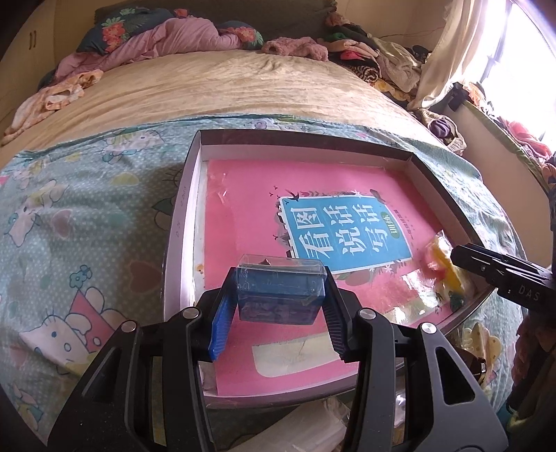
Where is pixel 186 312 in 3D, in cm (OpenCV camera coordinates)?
(-3.5, 3.5, 7.2)

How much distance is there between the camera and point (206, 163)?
21.3cm

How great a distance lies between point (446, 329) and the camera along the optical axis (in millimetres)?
128

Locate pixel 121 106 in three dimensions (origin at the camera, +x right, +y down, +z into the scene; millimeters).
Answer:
(-328, -244, 311)

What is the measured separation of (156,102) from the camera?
12.88 inches

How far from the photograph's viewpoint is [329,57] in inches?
47.95

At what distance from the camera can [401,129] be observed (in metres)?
0.459

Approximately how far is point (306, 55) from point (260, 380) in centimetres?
144.9

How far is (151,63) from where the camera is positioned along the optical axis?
659 millimetres

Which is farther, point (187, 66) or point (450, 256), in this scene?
point (187, 66)

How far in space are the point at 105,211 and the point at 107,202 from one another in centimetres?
1.3

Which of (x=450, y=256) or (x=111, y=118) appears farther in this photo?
(x=111, y=118)

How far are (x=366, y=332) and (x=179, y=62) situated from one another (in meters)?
1.025

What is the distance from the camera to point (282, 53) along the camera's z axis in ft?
3.059

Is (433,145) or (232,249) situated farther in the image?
(433,145)

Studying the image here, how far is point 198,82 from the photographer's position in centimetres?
42.2

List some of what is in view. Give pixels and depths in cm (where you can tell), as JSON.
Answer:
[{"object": "small clear plastic box", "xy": [280, 290]}, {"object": "bed", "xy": [226, 83], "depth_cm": 43.0}, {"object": "bright window", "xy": [521, 70]}, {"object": "pink book", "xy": [243, 216], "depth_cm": 17.8}, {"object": "shallow tray", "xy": [181, 209], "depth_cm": 13.5}]

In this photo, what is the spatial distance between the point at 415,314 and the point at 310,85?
2.102 ft
